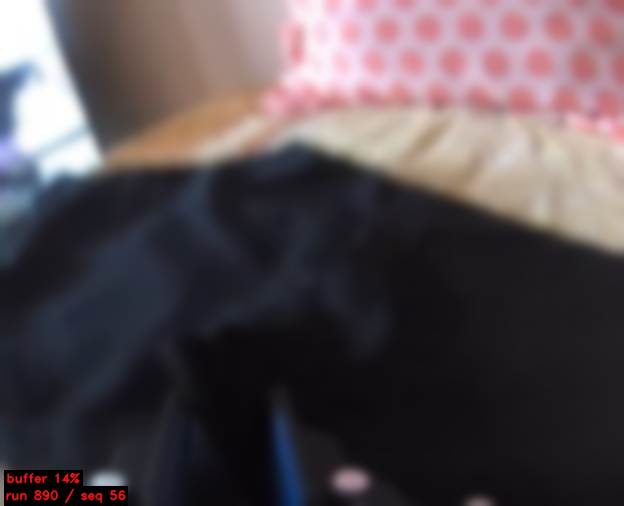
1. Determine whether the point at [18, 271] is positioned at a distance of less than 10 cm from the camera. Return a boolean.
false
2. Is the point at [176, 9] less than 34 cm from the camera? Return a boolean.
false
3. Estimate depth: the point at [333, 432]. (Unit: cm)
13.3 cm
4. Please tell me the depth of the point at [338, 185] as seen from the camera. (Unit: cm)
26.0 cm
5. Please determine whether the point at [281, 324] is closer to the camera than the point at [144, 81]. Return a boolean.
true
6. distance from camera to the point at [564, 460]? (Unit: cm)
11.0 cm
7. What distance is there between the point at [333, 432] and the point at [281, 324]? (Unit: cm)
5.1 cm
